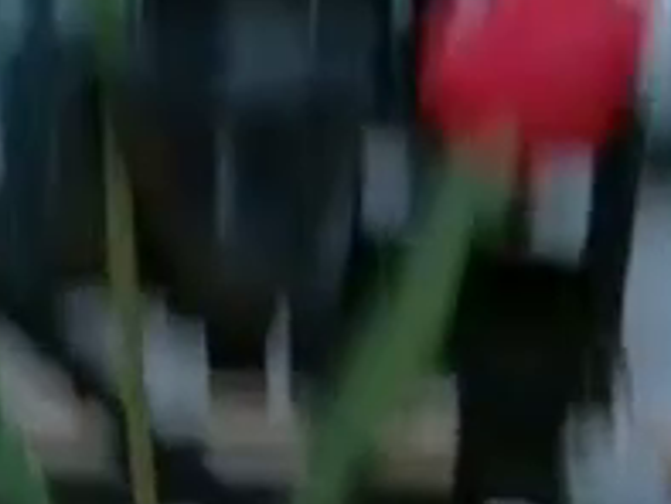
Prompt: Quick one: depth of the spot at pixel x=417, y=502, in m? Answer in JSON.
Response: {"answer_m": 0.590}

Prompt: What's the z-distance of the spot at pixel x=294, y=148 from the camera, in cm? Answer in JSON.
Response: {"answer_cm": 21.5}

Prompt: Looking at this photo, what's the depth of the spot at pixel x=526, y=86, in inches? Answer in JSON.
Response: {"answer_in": 8.2}

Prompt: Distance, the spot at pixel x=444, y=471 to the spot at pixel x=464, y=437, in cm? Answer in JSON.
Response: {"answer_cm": 4.8}

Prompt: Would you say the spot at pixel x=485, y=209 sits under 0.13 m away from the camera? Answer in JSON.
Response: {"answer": false}

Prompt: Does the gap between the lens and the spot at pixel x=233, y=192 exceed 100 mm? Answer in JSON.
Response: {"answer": true}

